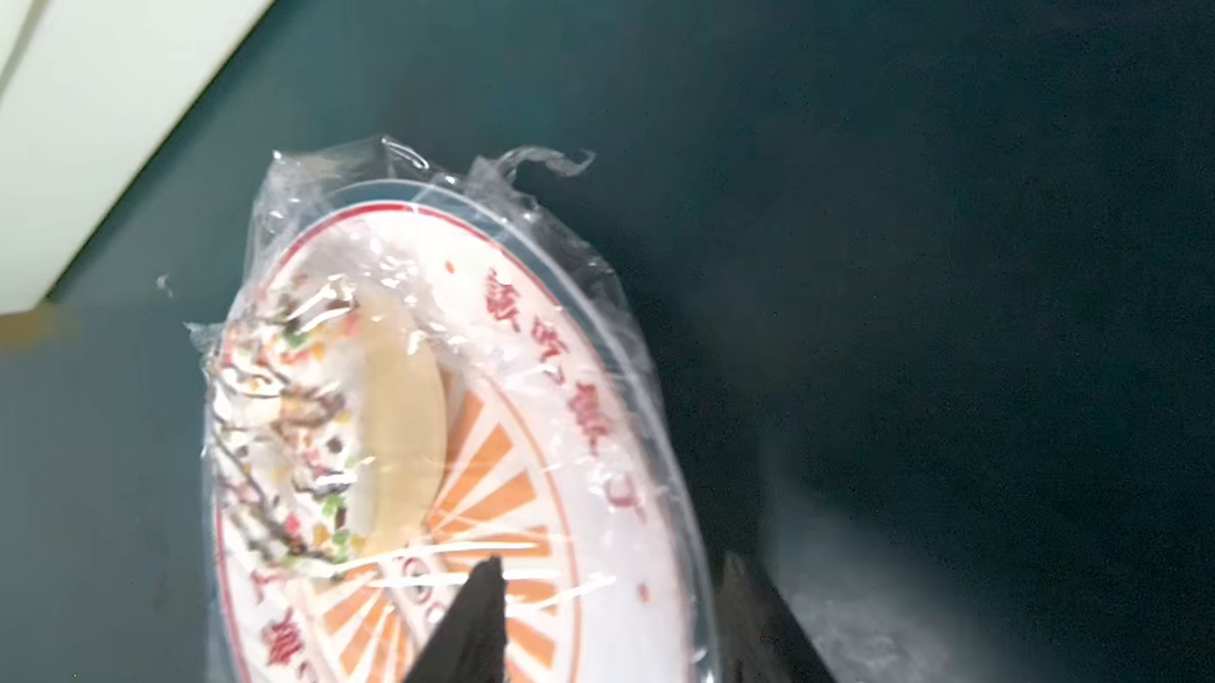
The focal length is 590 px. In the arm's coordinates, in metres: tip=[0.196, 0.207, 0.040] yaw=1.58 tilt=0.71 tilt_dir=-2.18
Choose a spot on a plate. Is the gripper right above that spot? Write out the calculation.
Plate: at (603, 473)
Where the gripper would land: (671, 557)
Error right in the picture ≈ -0.015 m
Error up in the picture ≈ 0.011 m
Picture right, in the arm's axes = (cos(yaw), sin(yaw)) = (cos(1.58), sin(1.58)) = (-0.009, 1.000)
Picture up, in the arm's axes = (-sin(yaw), cos(yaw)) = (-1.000, -0.009)
Move = error right × picture right + error up × picture up = -0.015 × (-0.009, 1.000) + 0.011 × (-1.000, -0.009) = (-0.011, -0.015) m
Target = tip + move = (0.196, 0.207) + (-0.011, -0.015) = (0.185, 0.192) m
Distance to move = √((-0.011)² + (-0.015)²) = 0.019 m
Lined up (within 0.02 m)? 0.019 < 0.02, so yes
